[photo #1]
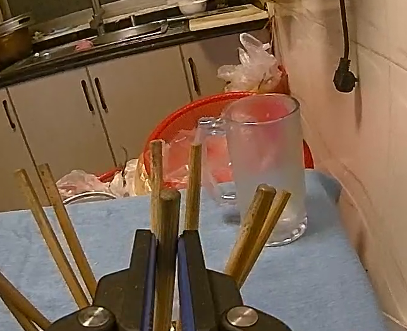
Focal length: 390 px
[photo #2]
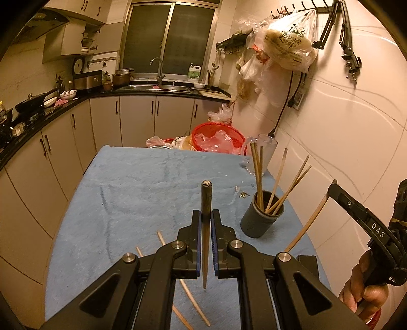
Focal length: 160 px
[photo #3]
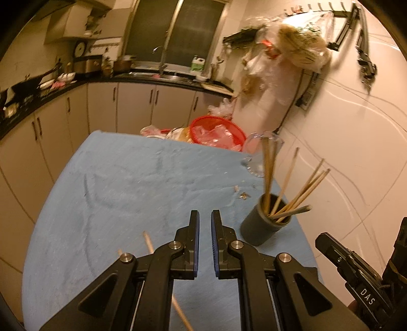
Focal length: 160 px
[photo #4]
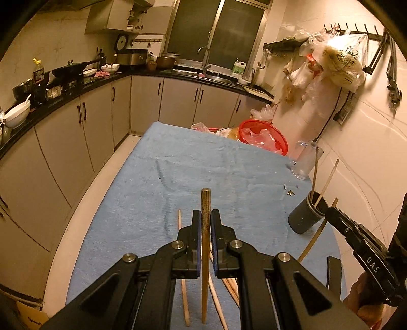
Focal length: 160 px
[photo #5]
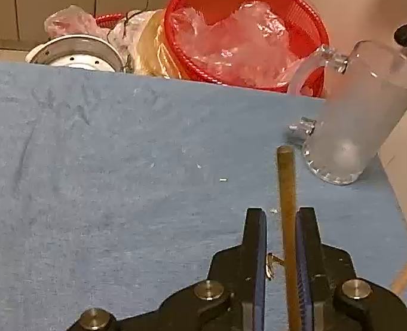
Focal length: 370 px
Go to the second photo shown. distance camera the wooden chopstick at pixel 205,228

The camera is separated from the wooden chopstick at pixel 205,228 by 4.5 inches.

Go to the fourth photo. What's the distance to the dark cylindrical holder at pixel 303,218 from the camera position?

The dark cylindrical holder at pixel 303,218 appears at a camera distance of 12.8 inches.

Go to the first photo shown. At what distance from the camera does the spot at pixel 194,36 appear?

The spot at pixel 194,36 lies at roughly 52.8 inches from the camera.

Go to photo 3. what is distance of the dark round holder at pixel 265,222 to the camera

From where the picture was taken, the dark round holder at pixel 265,222 is about 10.4 inches away.

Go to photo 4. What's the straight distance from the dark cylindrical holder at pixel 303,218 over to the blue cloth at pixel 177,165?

distance from the dark cylindrical holder at pixel 303,218 to the blue cloth at pixel 177,165 is roughly 14.6 inches

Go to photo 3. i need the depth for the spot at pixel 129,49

Relative to the camera, the spot at pixel 129,49 sits at a depth of 51.1 inches.

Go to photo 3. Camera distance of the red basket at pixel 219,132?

The red basket at pixel 219,132 has a depth from the camera of 31.4 inches.

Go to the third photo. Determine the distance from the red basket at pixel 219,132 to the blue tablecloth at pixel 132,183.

Measured in 3D, the distance from the red basket at pixel 219,132 to the blue tablecloth at pixel 132,183 is 22.3 inches.

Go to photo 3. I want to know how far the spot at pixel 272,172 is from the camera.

Looking through the camera, the spot at pixel 272,172 is about 11.1 inches away.

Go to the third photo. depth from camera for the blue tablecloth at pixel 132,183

The blue tablecloth at pixel 132,183 has a depth from the camera of 14.0 inches.

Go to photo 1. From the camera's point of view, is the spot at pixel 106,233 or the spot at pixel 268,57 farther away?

Ranking the spot at pixel 268,57 and the spot at pixel 106,233 by depth, the farther comes out as the spot at pixel 268,57.

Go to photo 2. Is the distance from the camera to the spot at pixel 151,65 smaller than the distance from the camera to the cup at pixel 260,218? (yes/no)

No.

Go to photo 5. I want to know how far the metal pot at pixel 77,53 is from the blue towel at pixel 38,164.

A straight line from the metal pot at pixel 77,53 to the blue towel at pixel 38,164 would be 19.4 inches long.

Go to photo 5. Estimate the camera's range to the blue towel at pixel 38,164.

The range from the camera to the blue towel at pixel 38,164 is 13.5 inches.

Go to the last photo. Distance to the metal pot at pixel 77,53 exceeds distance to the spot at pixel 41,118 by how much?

Subtracting the depth of the spot at pixel 41,118 from that of the metal pot at pixel 77,53 gives 14.9 inches.

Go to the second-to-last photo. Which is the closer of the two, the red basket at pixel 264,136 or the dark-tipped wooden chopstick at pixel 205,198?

Looking at the red basket at pixel 264,136 and the dark-tipped wooden chopstick at pixel 205,198, the camera sits closer to the dark-tipped wooden chopstick.

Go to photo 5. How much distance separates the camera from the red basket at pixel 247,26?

The red basket at pixel 247,26 is at a depth of 24.8 inches.

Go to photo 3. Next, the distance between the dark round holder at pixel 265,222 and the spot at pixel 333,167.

The real-world distance between the dark round holder at pixel 265,222 and the spot at pixel 333,167 is approximately 14.5 inches.

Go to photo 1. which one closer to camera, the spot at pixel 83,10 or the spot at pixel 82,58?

Of the spot at pixel 83,10 and the spot at pixel 82,58, nearest the camera position is the spot at pixel 82,58.

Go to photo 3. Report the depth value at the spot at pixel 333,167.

Along the camera's viewing axis, the spot at pixel 333,167 is 15.4 inches out.

